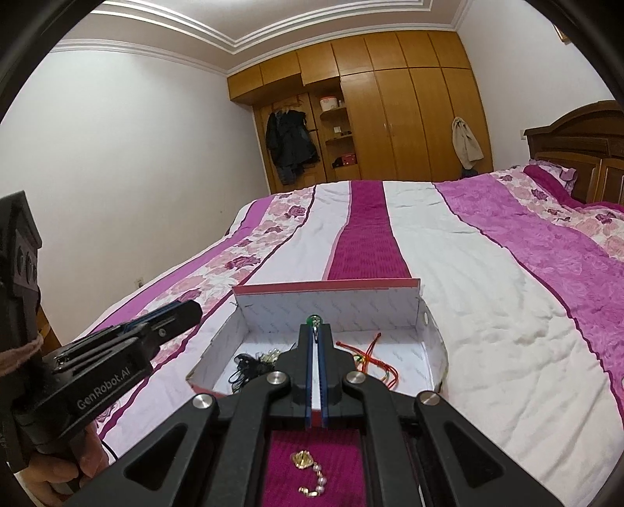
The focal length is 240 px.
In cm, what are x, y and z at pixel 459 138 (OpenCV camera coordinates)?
(153.1, -137.9, 186.1)

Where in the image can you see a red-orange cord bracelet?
[367, 354]

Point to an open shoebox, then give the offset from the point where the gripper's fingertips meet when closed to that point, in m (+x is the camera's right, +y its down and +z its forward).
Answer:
(335, 309), offset (0.031, 0.017, 0.198)

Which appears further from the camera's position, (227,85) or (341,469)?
(227,85)

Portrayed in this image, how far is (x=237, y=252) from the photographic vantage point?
813 mm

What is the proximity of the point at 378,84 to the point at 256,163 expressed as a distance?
189.2cm

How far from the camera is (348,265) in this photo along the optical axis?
547 mm

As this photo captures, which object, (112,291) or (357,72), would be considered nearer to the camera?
(112,291)

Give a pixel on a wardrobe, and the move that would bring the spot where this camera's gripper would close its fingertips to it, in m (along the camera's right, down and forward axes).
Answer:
[390, 116], offset (0.819, -1.653, 1.909)

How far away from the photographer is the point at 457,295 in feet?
1.119

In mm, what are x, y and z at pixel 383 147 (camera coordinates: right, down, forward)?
(755, -1301, 2211)

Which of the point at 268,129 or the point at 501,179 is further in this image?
the point at 268,129

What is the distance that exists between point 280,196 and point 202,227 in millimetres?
1136

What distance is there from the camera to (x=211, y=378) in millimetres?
268

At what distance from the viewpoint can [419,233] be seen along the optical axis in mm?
662

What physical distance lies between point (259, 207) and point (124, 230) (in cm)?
104.2

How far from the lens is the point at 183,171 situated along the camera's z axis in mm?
1824

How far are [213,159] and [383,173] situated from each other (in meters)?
1.827

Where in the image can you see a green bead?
(312, 320)

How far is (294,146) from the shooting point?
2822mm

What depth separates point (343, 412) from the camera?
65mm
